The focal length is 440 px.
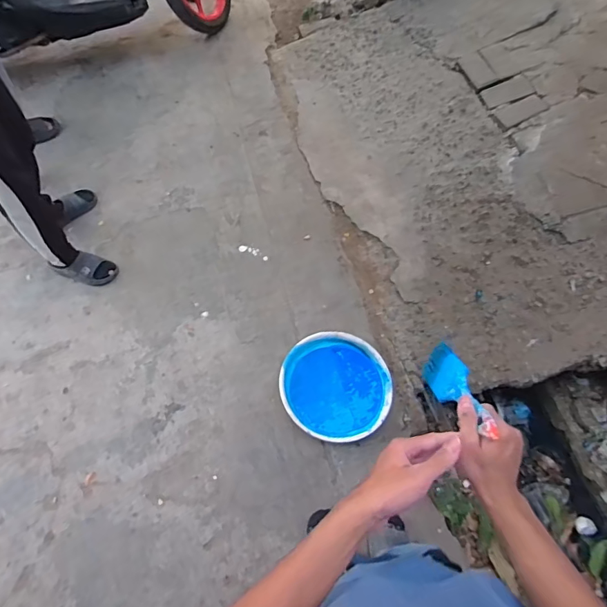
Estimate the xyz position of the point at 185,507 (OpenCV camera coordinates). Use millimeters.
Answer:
(-365, 632, 1361)

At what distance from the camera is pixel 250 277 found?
5.665 ft

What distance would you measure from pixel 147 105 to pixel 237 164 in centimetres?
57.7

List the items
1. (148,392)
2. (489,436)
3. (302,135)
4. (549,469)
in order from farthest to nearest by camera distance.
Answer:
(302,135), (549,469), (148,392), (489,436)

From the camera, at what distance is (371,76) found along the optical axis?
7.119ft

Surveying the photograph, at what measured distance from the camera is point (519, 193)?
1.808m

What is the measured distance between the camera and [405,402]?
61.37 inches

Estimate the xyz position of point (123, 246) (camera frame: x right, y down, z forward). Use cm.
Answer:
(-72.5, -22.7, 177.3)

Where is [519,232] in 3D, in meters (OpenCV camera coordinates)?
(0.864, -0.284, 1.768)

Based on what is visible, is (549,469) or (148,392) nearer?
(148,392)

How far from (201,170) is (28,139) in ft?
2.211

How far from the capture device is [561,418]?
1709mm

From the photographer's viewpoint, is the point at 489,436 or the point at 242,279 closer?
the point at 489,436

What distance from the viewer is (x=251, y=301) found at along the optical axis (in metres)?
1.673

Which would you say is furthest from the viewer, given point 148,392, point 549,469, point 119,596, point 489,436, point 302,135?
point 302,135

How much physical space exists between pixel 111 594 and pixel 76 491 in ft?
1.047

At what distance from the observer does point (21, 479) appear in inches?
56.01

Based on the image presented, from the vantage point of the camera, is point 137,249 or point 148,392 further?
point 137,249

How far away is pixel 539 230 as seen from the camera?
69.25 inches

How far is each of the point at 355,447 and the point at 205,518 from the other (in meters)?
0.517

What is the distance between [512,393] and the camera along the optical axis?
1810 mm

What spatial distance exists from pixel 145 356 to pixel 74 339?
11.10 inches

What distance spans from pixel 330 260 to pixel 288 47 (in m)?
1.333
